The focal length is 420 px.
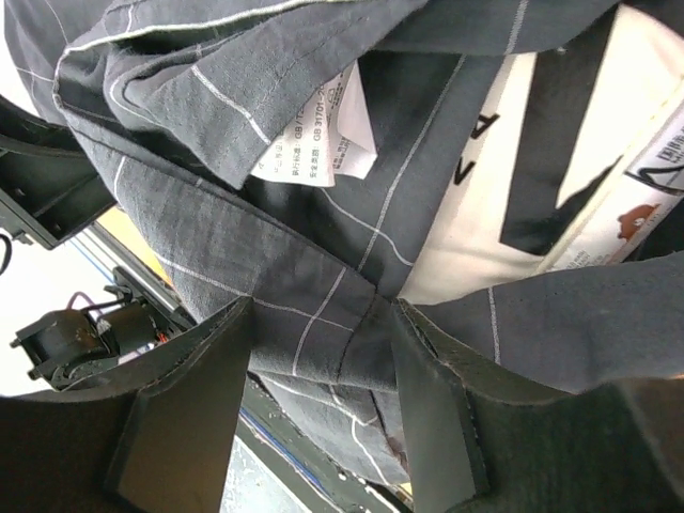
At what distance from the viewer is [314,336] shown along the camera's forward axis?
15.4cm

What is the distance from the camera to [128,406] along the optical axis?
2.40 inches

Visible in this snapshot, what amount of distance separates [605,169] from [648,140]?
0.01 m

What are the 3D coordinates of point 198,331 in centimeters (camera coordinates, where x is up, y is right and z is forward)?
(-2.0, -3.7, 10.8)

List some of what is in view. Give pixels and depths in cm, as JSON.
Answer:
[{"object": "small white printed tag", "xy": [321, 134], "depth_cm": 11.7}]

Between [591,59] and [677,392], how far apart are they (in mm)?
110

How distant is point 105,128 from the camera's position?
0.499ft

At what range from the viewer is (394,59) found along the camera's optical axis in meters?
0.13

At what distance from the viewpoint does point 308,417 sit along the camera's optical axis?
0.620 ft

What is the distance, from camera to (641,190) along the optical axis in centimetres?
13.0

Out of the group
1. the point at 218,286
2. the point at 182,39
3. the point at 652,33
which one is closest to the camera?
the point at 652,33

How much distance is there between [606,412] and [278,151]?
0.339ft

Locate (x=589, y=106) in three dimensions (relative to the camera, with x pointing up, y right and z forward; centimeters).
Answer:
(4.3, 7.3, 11.9)

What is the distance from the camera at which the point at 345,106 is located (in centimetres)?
12.3

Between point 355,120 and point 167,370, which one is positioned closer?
point 167,370

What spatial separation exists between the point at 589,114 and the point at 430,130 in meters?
0.05

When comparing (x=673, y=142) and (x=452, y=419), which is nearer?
(x=452, y=419)

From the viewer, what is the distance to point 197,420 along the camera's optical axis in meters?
0.09
